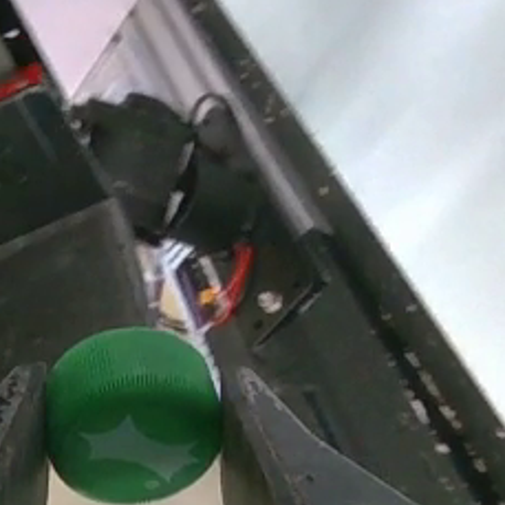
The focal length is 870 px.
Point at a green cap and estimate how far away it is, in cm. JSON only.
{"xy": [131, 393], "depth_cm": 13.0}
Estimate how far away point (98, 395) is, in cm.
13.0
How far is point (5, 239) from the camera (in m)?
0.231
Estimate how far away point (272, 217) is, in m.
0.583
